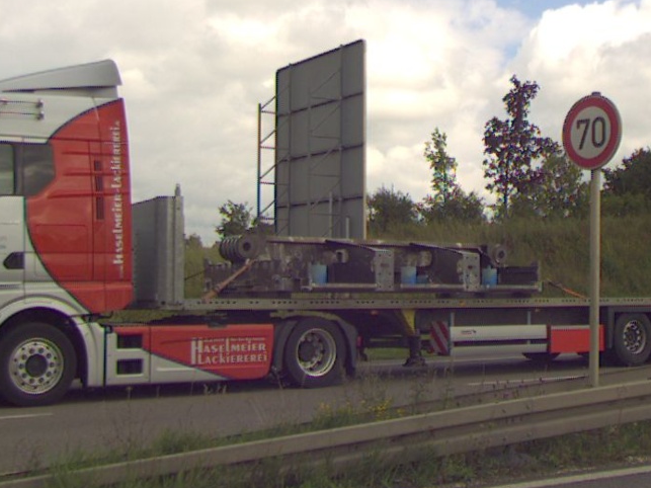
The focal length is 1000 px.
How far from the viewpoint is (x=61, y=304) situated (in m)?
11.5

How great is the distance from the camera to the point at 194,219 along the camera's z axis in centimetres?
1281

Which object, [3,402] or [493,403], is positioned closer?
[493,403]

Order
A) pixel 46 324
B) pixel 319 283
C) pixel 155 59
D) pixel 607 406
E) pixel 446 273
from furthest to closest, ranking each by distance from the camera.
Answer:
pixel 446 273, pixel 319 283, pixel 155 59, pixel 46 324, pixel 607 406

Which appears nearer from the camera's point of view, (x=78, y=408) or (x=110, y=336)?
(x=78, y=408)

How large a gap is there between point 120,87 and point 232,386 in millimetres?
3780

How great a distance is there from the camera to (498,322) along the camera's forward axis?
14552mm

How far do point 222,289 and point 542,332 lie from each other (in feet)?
20.3

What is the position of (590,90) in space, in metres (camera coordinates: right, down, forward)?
(2.23, -1.24, 8.27)

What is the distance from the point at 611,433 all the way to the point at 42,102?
7.41 meters

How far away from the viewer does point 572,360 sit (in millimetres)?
15438

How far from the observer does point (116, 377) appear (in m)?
11.7

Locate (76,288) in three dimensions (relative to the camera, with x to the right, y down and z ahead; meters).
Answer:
(-2.85, 0.48, 11.55)

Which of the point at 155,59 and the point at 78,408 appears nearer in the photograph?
the point at 78,408

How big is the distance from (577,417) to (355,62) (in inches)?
520

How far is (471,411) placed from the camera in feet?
23.7

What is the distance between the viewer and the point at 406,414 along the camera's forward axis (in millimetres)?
6922

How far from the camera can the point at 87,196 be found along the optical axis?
38.4 feet

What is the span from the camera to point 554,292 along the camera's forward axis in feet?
50.1

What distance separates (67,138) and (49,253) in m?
1.30

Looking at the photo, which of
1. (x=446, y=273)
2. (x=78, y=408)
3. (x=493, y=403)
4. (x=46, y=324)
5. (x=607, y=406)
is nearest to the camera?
(x=493, y=403)

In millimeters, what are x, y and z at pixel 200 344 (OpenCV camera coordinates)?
(-1529, 1194, 12332)

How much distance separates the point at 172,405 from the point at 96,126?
11.5ft
